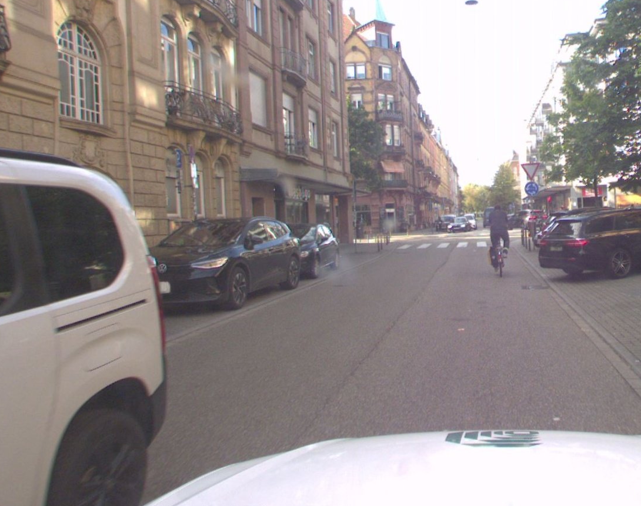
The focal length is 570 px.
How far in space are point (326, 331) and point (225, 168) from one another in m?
13.1

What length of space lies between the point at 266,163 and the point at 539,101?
163 ft

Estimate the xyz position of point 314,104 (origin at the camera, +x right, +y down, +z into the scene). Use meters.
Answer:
(-0.17, -7.39, 29.58)

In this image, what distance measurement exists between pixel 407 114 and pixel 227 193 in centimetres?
4893

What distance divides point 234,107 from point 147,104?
565 centimetres

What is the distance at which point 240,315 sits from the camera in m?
10.3

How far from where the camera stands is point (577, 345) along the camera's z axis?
6067mm

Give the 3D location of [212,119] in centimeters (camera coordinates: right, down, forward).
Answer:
(-315, -413, 1915)

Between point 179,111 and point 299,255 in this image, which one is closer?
point 299,255

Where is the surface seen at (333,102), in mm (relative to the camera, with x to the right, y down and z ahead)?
(892, -8500, 33276)

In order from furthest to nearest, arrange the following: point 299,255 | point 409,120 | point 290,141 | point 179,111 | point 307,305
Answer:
point 409,120 > point 290,141 > point 179,111 > point 299,255 > point 307,305

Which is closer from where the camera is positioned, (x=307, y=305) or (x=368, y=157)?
(x=307, y=305)

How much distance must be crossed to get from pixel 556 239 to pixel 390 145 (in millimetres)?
46721

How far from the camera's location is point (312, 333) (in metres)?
8.10

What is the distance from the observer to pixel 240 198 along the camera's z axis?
20979 millimetres

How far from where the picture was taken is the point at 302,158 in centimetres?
2606

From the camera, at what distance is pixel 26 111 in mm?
12223

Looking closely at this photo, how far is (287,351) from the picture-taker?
23.1 ft

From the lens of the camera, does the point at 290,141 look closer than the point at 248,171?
No

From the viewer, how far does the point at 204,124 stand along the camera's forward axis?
1744 centimetres

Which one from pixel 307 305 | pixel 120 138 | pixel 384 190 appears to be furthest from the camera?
pixel 384 190

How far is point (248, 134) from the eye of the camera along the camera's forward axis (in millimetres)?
21399

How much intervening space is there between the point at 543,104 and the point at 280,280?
164 ft
